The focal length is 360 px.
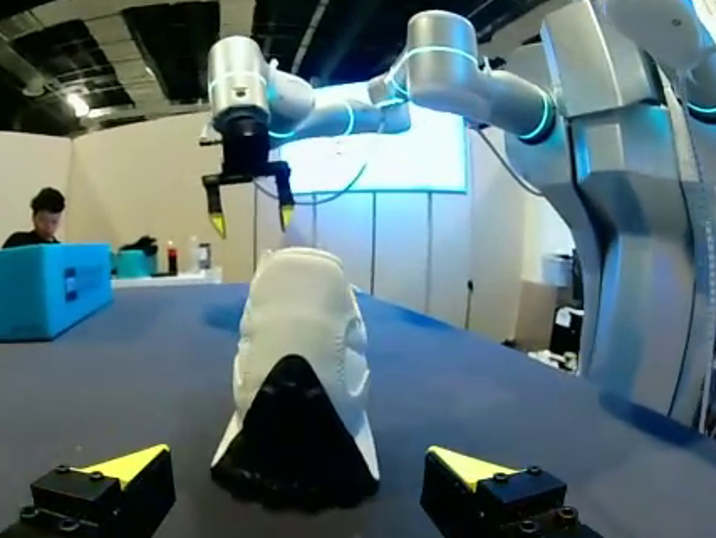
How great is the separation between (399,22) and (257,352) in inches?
167.57

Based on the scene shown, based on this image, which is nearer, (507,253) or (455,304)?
(455,304)

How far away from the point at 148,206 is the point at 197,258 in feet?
2.350

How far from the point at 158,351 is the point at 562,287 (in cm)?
297.6

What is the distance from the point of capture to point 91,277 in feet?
1.812

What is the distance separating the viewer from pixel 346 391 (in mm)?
151

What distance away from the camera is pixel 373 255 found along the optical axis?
2445 millimetres

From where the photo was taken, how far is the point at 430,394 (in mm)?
304

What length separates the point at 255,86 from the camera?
509 mm

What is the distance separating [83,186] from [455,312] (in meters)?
3.084

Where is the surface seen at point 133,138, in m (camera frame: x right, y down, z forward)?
(-1.633, -1.067, 2.175)

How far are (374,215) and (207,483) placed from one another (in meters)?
2.339

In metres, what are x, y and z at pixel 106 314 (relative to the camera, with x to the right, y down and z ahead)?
(-0.476, 0.074, 0.550)

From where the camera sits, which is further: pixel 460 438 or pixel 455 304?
pixel 455 304

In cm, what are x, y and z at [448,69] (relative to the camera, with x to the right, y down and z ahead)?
(15.7, -32.5, 49.9)

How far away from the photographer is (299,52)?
403.5cm

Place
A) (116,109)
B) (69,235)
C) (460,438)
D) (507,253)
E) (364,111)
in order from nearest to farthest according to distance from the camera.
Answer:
(460,438)
(364,111)
(69,235)
(507,253)
(116,109)

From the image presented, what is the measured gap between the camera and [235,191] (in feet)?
7.350

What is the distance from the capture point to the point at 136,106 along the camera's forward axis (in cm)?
395.2

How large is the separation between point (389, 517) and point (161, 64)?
491.6 cm

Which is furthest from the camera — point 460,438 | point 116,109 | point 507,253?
point 116,109

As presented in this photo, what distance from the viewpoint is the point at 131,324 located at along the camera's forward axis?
1.588ft

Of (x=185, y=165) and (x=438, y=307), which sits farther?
(x=438, y=307)
